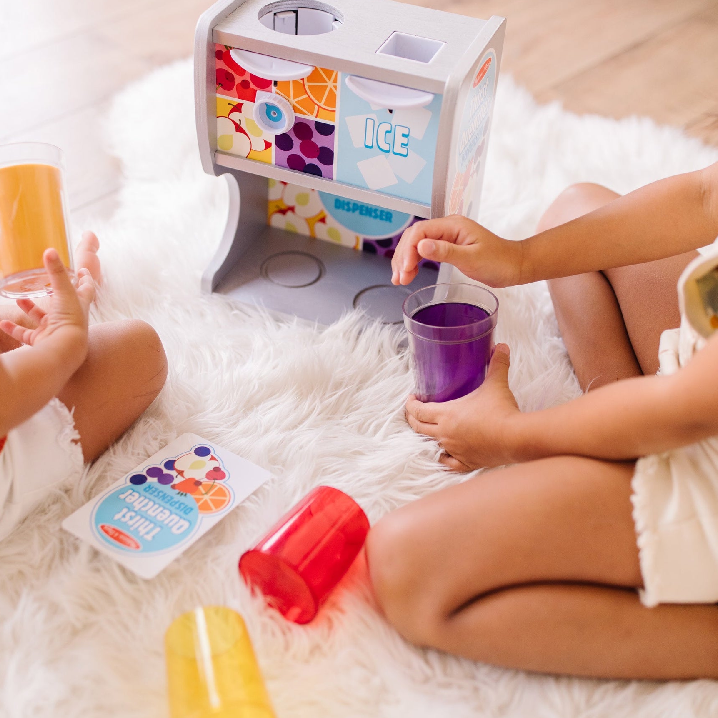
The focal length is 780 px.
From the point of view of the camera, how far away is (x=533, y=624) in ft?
2.09

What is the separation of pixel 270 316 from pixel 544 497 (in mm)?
519

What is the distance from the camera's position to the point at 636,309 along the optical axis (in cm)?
90

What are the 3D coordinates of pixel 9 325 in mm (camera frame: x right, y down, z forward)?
(-350, -34, 779)

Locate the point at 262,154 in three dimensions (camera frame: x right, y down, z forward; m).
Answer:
(-0.12, -0.25, 0.96)

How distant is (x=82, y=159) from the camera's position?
1.41 metres

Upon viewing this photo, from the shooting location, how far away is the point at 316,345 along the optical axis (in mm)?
993

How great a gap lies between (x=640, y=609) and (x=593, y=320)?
1.31 ft

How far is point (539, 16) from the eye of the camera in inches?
79.8

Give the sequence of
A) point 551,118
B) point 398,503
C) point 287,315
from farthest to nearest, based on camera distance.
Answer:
point 551,118
point 287,315
point 398,503

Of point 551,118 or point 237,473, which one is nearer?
point 237,473

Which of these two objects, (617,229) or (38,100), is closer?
(617,229)

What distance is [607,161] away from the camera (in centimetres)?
139

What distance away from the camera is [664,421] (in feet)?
1.98

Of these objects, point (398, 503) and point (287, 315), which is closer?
point (398, 503)

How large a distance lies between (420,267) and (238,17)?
44 cm

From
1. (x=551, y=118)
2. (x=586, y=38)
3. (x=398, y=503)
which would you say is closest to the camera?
(x=398, y=503)

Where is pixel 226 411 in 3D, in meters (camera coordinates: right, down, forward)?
(-0.15, 0.06, 0.90)

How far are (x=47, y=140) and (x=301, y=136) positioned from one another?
736mm

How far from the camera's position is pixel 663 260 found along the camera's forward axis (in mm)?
916

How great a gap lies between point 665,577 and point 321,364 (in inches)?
18.5

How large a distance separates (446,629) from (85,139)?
3.90ft

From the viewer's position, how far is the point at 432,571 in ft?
2.14
